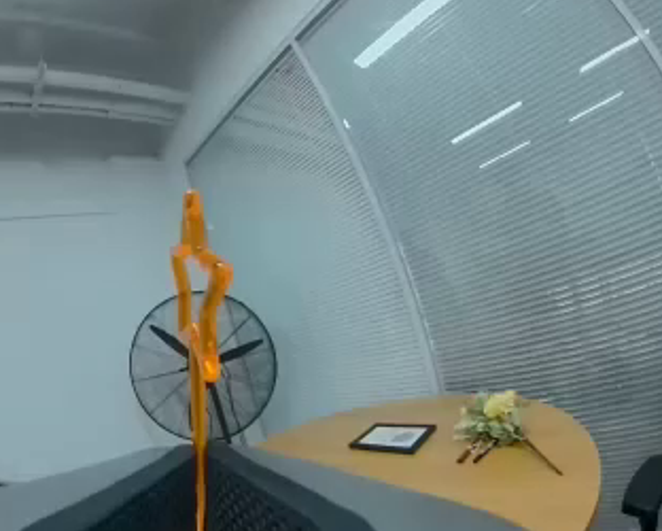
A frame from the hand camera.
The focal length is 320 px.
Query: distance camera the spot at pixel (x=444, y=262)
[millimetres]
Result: About 1221 mm from the camera.
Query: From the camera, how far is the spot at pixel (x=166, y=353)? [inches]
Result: Somewhere near 55.8 in.
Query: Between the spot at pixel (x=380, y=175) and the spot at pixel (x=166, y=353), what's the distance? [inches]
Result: Roughly 50.7 in in a straight line.
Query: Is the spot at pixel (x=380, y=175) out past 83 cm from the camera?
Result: Yes.
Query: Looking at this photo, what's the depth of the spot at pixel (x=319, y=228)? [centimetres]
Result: I'd say 150.8 cm.
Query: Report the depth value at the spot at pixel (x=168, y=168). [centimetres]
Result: The camera is 210.7 cm from the spot at pixel (x=168, y=168).
